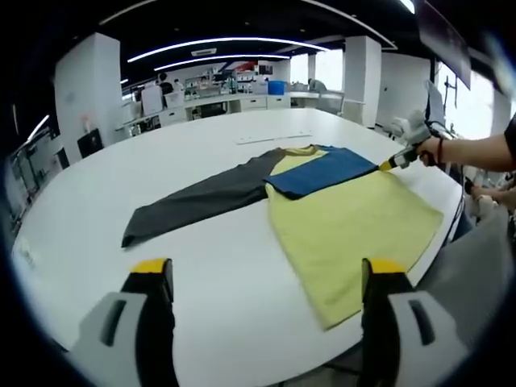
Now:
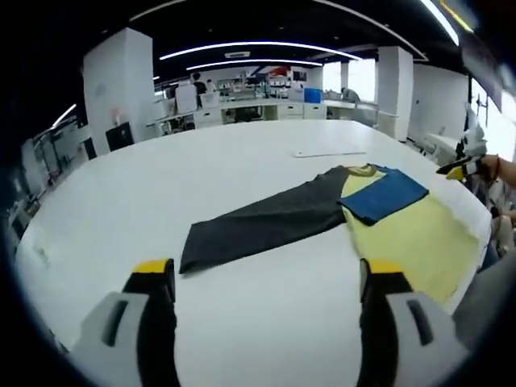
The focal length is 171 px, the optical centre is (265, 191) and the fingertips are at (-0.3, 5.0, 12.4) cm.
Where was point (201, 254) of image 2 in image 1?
[139, 231]
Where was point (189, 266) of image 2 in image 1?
[130, 240]
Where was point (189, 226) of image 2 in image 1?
[134, 211]
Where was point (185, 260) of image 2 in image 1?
[125, 235]
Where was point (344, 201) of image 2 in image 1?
[271, 178]
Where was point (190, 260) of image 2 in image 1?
[128, 235]
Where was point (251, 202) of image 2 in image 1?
[186, 186]
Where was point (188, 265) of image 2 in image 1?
[128, 240]
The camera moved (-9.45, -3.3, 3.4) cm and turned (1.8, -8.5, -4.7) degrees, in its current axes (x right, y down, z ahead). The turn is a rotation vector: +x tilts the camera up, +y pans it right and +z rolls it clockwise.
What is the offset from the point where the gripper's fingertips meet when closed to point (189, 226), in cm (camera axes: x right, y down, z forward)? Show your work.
In image 1: (134, 211)
Lens distortion: noticeable, but triangulation still works here
With the camera's turn undone = (134, 211) rotated by (-1.8, 8.5, 4.7) degrees = (169, 205)
Disparity in y = 205 - 226 = -21 px
Pixels from centre = 205 - 191 = 14 px
Depth = (focal length * move down - pixels from centre * move ahead) / disparity = (171 * (-3.3) - 14 * 3.4) / (-21) = (-564.3 - 47.6) / (-21) = -611.9 / (-21) = 29.1 cm
Right of the camera ~ -14.2 cm
Down from the camera ~ 6.6 cm
From the fingertips = (right, down, depth) - fingertips = (-14.2, 6.6, 29.1) - (-0.3, 5.0, 12.4) = (-13.9, 1.6, 16.7) cm
Would the fingertips close on that exact spot? no
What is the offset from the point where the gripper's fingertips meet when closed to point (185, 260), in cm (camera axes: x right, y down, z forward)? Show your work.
In image 1: (125, 235)
Lens distortion: noticeable, but triangulation still works here
With the camera's turn undone = (125, 235) rotated by (-1.8, 8.5, 4.7) degrees = (159, 226)
Disparity in y = 226 - 260 = -34 px
Pixels from centre = 226 - 191 = 35 px
Depth = (focal length * move down - pixels from centre * move ahead) / disparity = (171 * (-3.3) - 35 * 3.4) / (-34) = (-564.3 - 119) / (-34) = -683.3 / (-34) = 20.1 cm
Right of the camera ~ -11.0 cm
Down from the camera ~ 9.4 cm
From the fingertips = (right, down, depth) - fingertips = (-11.0, 9.4, 20.1) - (-0.3, 5.0, 12.4) = (-10.7, 4.4, 7.7) cm
Would the fingertips close on that exact spot? no
